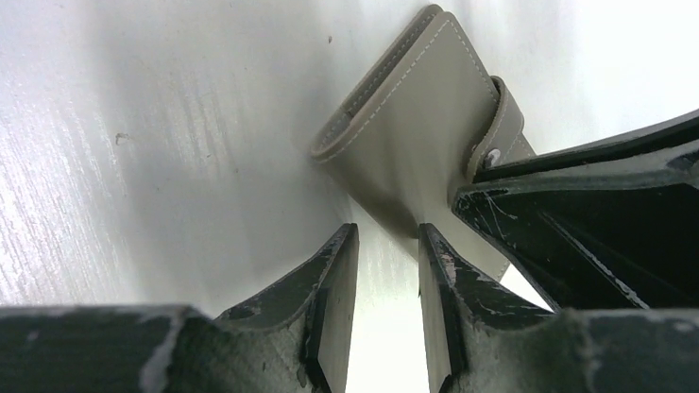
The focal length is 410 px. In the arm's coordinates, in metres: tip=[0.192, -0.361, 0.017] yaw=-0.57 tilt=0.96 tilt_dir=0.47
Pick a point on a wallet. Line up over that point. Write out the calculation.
Wallet: at (425, 126)
Where the gripper would land: (385, 232)
Offset right in the image ≈ 0.012 m
Offset up in the image ≈ 0.039 m
Image right, in the arm's axes = (cos(yaw), sin(yaw)) = (cos(-0.57), sin(-0.57)) = (0.842, -0.540)
Image up, in the arm's axes = (-sin(yaw), cos(yaw)) = (0.540, 0.842)
Move = offset right × image right + offset up × image up = 0.012 × (0.842, -0.540) + 0.039 × (0.540, 0.842) = (0.031, 0.026) m
Goal = tip + move = (0.192, -0.361) + (0.031, 0.026) = (0.223, -0.335) m
Distance to move = √(0.031² + 0.026²) = 0.040 m
Already lined up (within 0.02 m)? 0.040 ≥ 0.02, so no
